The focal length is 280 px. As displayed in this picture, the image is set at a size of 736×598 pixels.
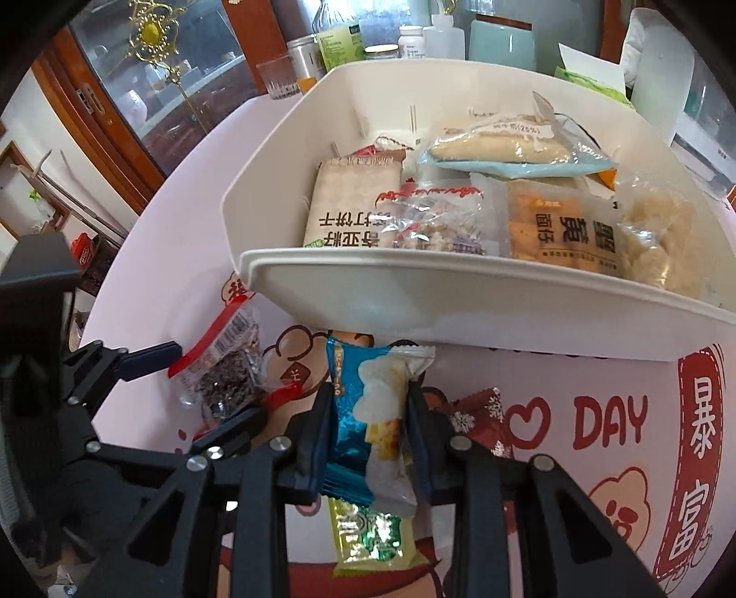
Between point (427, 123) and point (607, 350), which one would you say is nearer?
point (607, 350)

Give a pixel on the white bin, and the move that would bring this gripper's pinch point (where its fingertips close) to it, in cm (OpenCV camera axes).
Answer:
(414, 295), offset (1.5, -4.4, -3.0)

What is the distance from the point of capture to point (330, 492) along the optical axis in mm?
91

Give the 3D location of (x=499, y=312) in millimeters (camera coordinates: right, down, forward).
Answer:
(50, -2, 100)

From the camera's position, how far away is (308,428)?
0.277ft

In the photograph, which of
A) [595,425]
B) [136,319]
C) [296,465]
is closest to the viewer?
[296,465]

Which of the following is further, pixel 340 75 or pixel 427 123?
pixel 427 123

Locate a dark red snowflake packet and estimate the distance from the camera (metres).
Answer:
[483, 419], 0.122 metres

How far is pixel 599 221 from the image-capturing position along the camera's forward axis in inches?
4.39

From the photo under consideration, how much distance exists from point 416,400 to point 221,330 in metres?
0.15

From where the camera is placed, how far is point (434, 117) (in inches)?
8.86

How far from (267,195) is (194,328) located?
0.403 feet

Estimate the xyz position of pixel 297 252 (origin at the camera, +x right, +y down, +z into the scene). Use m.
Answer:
(-0.023, -0.021, 0.086)

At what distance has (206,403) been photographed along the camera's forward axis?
159 millimetres

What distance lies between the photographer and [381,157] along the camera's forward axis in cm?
17.3

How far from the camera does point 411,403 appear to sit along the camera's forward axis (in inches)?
3.96

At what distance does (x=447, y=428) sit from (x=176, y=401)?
0.19m

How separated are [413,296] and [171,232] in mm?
301

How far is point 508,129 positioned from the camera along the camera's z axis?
0.15 metres

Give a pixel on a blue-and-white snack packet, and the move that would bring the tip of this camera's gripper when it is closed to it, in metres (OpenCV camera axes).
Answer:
(373,414), offset (0.001, 0.000, -0.029)
